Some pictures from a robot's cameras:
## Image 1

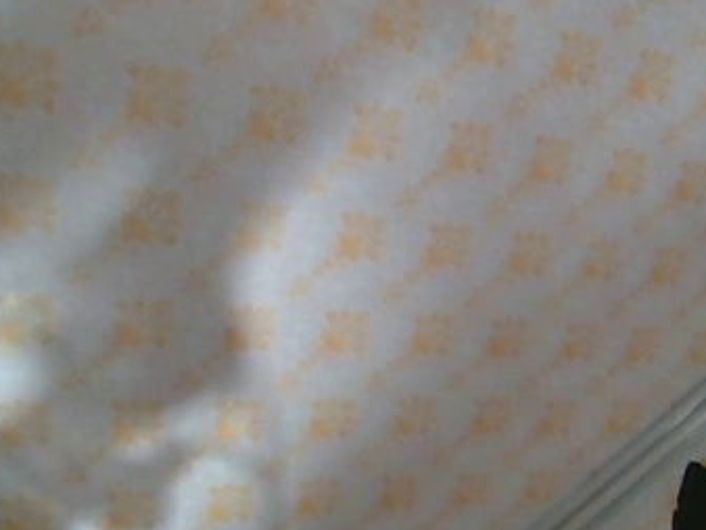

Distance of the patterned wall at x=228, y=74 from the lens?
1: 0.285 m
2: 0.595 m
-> 2: 0.595 m
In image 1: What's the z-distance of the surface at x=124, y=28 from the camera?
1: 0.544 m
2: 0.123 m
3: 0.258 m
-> 1: 0.544 m
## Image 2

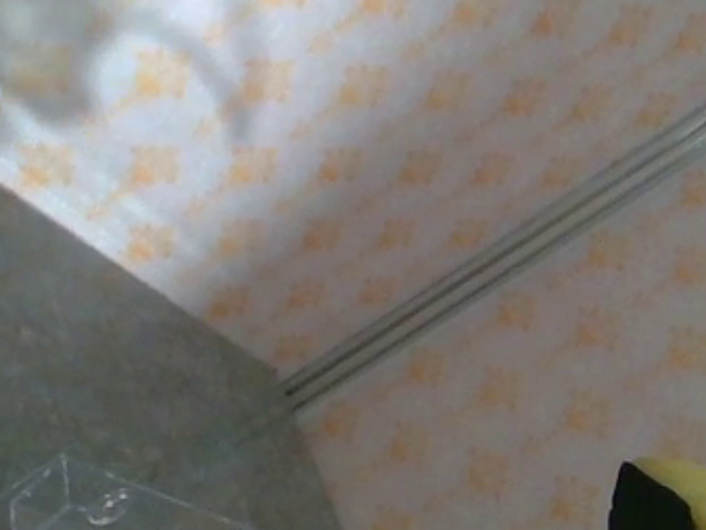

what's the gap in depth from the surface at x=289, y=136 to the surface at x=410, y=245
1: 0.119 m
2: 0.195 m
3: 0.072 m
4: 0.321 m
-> 2: 0.195 m
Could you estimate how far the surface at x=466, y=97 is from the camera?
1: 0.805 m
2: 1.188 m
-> 1: 0.805 m
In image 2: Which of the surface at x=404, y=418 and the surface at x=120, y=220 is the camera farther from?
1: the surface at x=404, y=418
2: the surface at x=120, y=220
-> 1: the surface at x=404, y=418
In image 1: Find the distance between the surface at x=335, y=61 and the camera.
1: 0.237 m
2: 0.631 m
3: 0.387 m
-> 2: 0.631 m
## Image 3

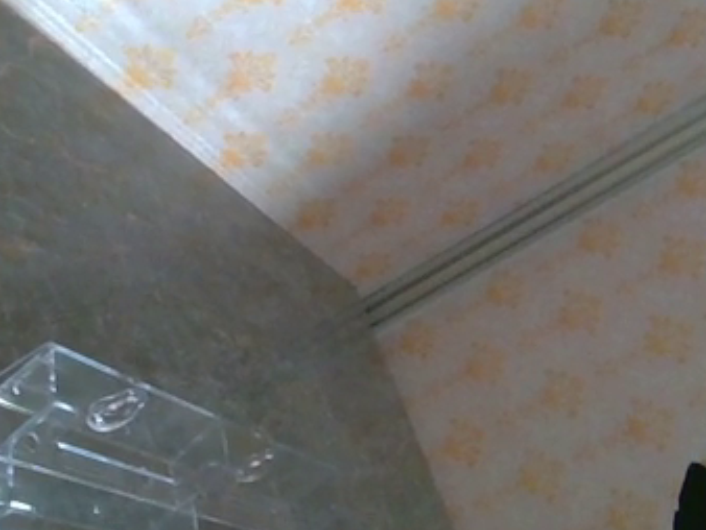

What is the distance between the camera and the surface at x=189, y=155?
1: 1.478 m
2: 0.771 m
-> 2: 0.771 m
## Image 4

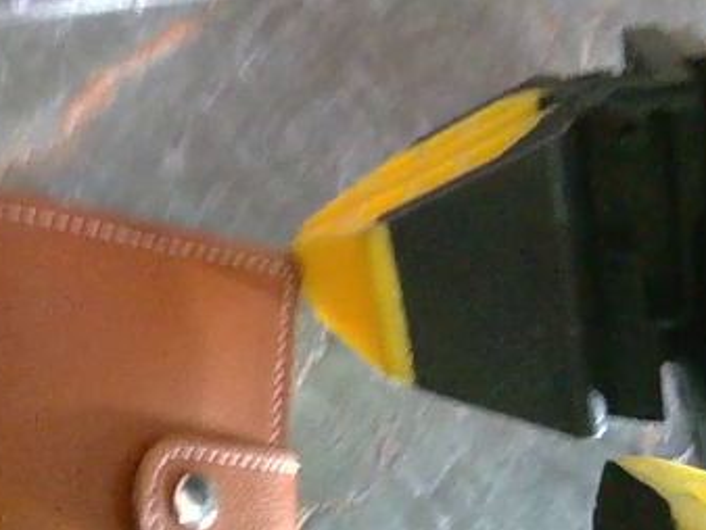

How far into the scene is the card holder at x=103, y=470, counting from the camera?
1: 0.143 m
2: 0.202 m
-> 1: 0.143 m
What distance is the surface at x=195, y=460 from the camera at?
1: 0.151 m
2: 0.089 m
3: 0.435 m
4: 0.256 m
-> 1: 0.151 m
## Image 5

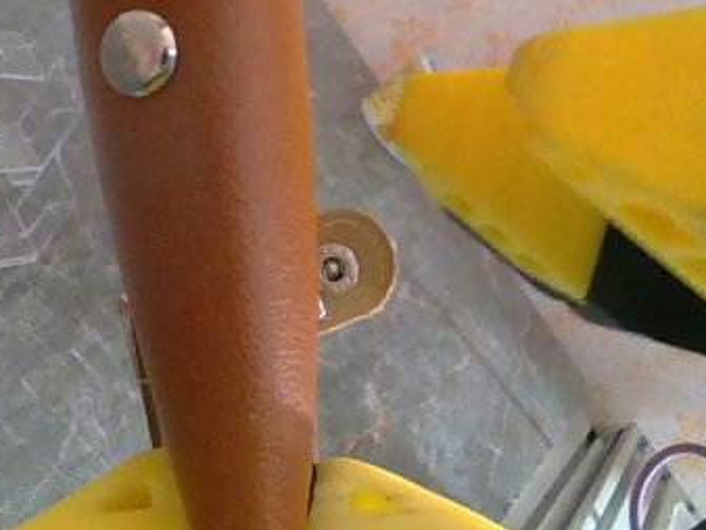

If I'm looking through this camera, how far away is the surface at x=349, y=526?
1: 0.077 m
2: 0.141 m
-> 1: 0.077 m
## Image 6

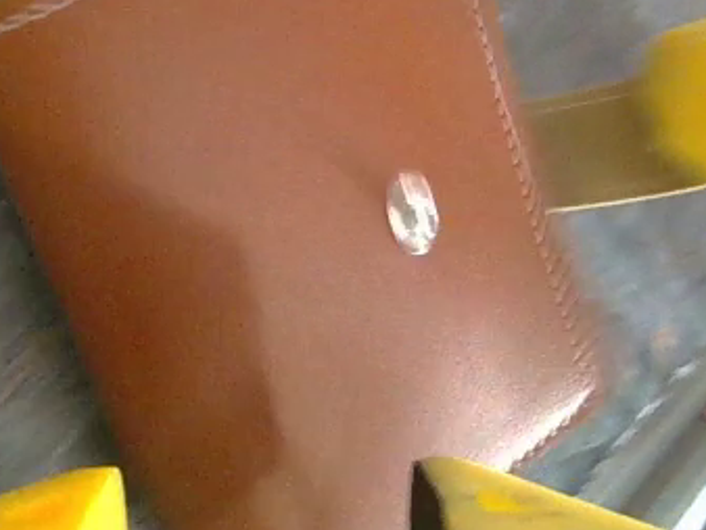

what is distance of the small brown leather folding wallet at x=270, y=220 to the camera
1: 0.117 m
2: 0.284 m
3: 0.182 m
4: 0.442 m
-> 1: 0.117 m
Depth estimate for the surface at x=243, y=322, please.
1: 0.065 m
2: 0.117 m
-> 2: 0.117 m
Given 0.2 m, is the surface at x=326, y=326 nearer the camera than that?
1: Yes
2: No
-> 1: Yes
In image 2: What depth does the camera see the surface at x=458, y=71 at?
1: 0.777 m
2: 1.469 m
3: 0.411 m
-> 1: 0.777 m
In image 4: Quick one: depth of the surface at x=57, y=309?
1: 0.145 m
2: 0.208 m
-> 1: 0.145 m
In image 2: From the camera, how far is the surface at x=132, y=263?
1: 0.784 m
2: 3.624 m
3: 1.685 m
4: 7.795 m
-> 1: 0.784 m
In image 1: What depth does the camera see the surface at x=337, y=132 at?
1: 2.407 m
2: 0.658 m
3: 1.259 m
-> 2: 0.658 m
